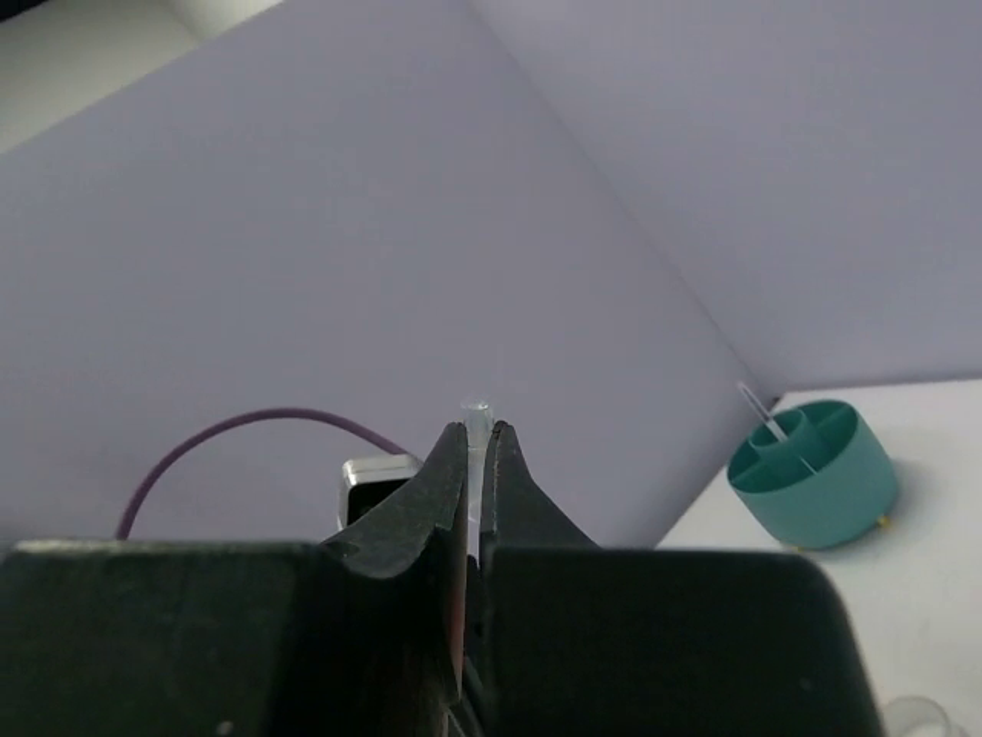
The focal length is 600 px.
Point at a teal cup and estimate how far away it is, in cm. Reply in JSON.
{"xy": [820, 487], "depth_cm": 56.4}
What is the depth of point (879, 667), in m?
0.47
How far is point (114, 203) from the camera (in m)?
0.69
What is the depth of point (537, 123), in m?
0.89
